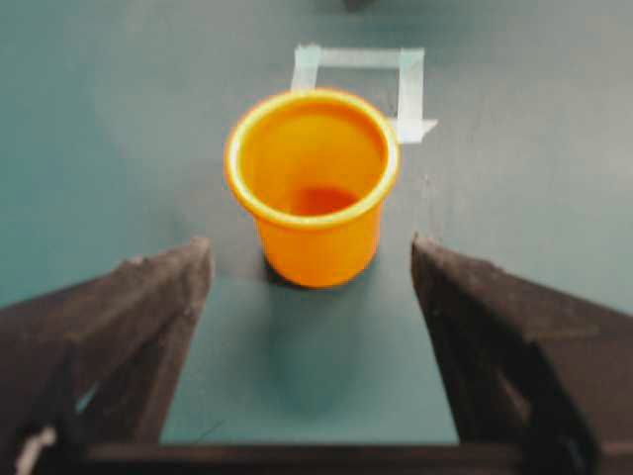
<question>Can you measure the spot at pixel [183, 53] to the spot at pixel [499, 203] in mm?</question>
<answer>175</answer>
<question>Where in the image can you see a tape square?</question>
<answer>[361, 59]</answer>
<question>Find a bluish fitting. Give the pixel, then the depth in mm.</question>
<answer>no bluish fitting in this image</answer>
<question>Out of the spot at pixel [163, 377] and the spot at pixel [474, 246], which is closer in?</question>
<answer>spot at pixel [163, 377]</answer>
